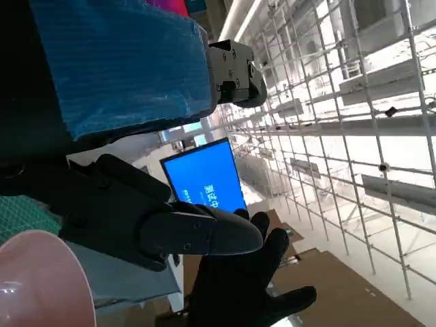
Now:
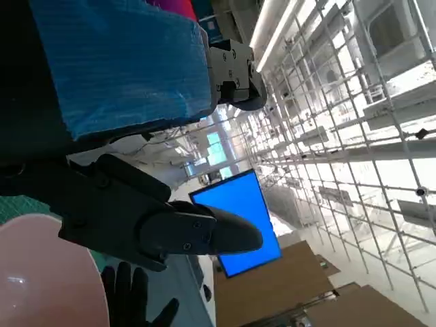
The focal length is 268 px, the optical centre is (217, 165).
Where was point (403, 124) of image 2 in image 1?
[375, 101]
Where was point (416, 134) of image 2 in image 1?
[386, 112]
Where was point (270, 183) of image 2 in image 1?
[244, 153]
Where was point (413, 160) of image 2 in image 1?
[380, 137]
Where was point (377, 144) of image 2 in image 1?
[348, 120]
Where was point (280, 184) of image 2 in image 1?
[253, 154]
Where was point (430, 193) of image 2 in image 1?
[391, 169]
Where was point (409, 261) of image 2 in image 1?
[365, 230]
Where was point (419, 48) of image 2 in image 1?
[400, 24]
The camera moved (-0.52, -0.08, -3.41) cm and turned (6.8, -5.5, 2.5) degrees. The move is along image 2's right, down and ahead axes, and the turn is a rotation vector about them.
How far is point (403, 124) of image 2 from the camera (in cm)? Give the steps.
Same point in image 1: (375, 101)
Lens distortion: small
With the camera's turn undone = (375, 101) rotated by (-6.8, 5.5, -2.5) degrees = (405, 123)
Parallax in x = 405 - 403 = 2 px, too small to triangulate
Estimated depth ≈ 305.3 cm
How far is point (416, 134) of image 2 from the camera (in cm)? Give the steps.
Same point in image 1: (386, 112)
Lens distortion: small
With the camera's turn undone = (386, 112) rotated by (-6.8, 5.5, -2.5) degrees = (419, 134)
Parallax in x = 419 - 416 = 3 px, too small to triangulate
Estimated depth ≈ 286.1 cm
